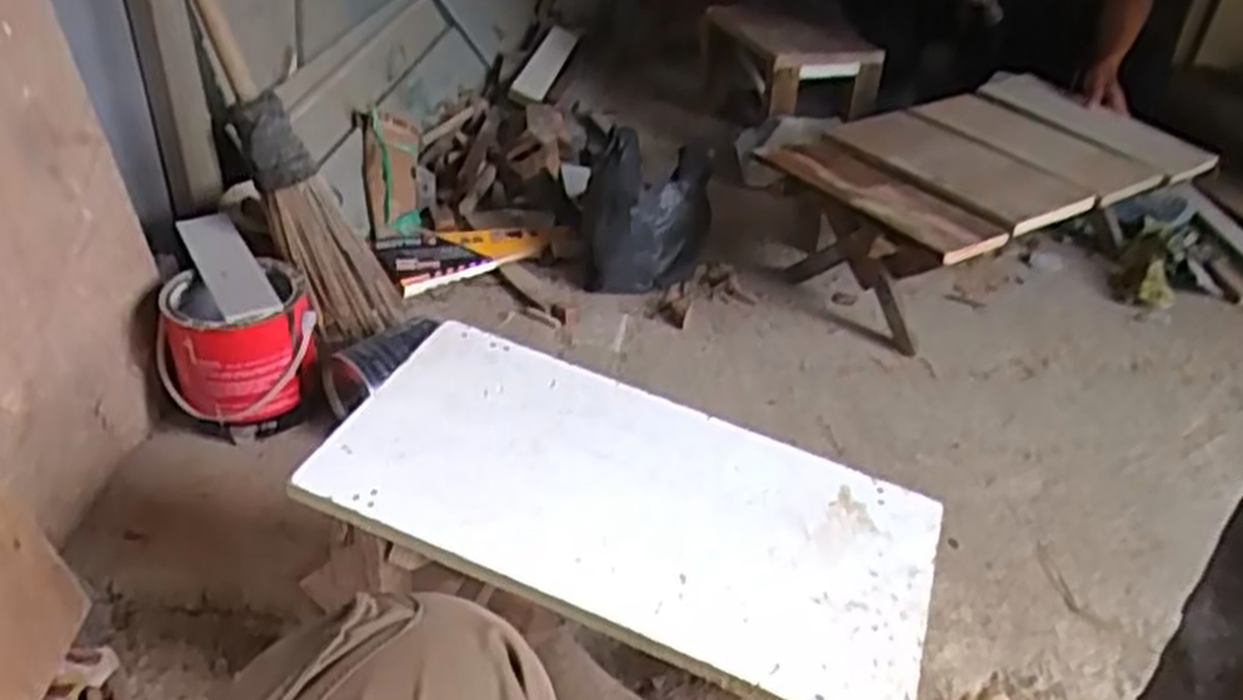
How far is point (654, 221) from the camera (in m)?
1.34
